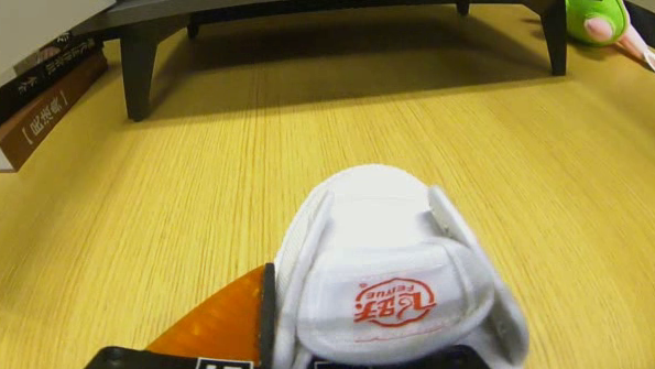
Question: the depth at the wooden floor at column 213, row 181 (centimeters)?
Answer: 23.3

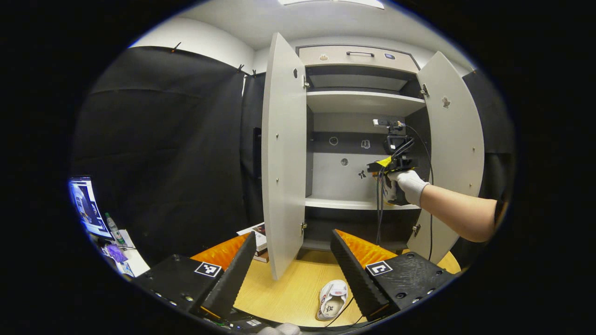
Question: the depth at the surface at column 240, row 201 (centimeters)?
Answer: 102.7

